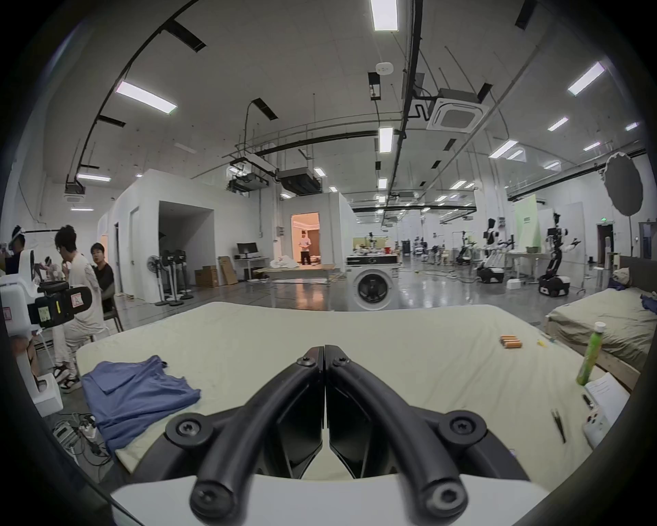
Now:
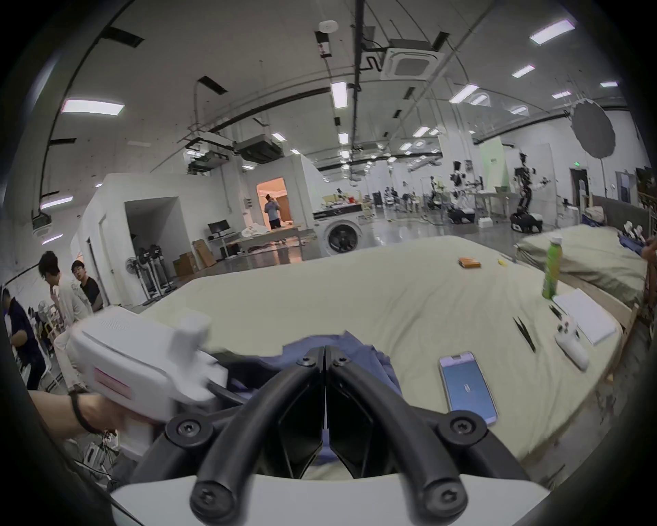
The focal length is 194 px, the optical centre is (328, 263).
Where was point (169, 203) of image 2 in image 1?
[203, 214]
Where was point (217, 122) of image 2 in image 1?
[263, 146]
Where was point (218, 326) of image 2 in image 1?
[236, 374]
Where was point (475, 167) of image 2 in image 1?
[508, 224]
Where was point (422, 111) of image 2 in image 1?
[461, 164]
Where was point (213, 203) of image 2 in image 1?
[246, 224]
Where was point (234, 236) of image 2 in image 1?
[261, 261]
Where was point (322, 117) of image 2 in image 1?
[364, 160]
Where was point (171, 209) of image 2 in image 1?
[204, 220]
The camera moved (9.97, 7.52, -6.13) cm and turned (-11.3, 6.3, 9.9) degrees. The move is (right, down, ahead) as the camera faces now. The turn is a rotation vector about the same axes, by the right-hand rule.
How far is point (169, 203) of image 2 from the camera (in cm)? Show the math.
Same point in image 1: (203, 214)
Lens distortion: too large to triangulate
Depth by eye ≈ 447.3 cm
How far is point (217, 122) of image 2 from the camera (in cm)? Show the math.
Same point in image 1: (263, 146)
Lens distortion: too large to triangulate
Depth by eye ≈ 516.2 cm
